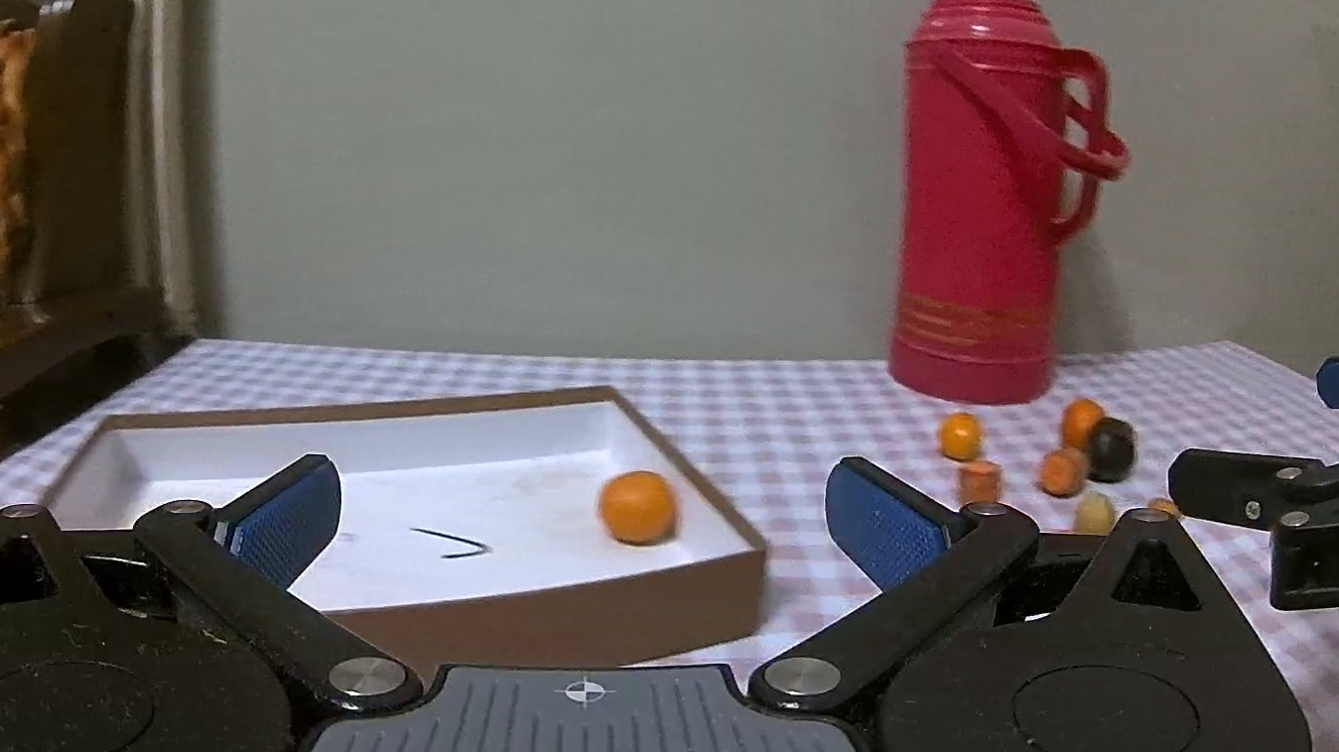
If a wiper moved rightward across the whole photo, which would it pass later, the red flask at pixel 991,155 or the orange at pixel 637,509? the red flask
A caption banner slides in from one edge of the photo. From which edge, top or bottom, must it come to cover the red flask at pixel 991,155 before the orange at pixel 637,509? top
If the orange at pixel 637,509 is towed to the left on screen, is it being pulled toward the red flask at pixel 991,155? no
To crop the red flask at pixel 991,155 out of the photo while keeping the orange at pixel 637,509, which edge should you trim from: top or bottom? top
